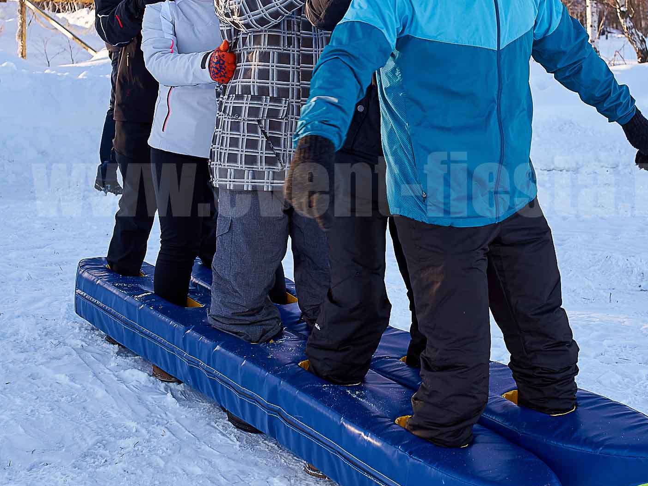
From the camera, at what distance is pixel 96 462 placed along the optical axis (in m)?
2.91

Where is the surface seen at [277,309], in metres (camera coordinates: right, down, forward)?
(-0.18, 0.27, 3.63)

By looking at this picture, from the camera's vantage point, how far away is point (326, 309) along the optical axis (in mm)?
2880

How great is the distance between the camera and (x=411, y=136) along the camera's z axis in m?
2.36

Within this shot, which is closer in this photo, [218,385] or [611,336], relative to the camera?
[218,385]

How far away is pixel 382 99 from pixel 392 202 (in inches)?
11.4

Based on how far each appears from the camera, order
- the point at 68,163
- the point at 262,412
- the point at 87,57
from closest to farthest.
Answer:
the point at 262,412 → the point at 68,163 → the point at 87,57

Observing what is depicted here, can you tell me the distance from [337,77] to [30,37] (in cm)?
1961

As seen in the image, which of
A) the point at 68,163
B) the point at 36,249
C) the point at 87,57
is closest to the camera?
the point at 36,249

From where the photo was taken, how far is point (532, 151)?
9.13 metres

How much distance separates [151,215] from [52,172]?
15.0 ft

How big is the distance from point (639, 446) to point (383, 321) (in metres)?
0.86

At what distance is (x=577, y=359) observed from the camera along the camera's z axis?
8.99ft

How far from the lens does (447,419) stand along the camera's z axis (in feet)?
7.85

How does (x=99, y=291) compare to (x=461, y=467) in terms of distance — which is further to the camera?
(x=99, y=291)

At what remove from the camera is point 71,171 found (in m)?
8.57

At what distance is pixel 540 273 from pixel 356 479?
77 centimetres

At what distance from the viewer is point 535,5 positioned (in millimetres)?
2474

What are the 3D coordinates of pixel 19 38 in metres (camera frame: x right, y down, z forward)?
(-4.52, -3.05, 13.31)

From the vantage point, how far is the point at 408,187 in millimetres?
2382

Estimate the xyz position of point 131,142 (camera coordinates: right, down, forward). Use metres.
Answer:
(-0.88, -0.46, 4.09)

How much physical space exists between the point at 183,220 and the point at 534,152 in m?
5.94

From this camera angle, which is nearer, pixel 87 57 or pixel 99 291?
pixel 99 291
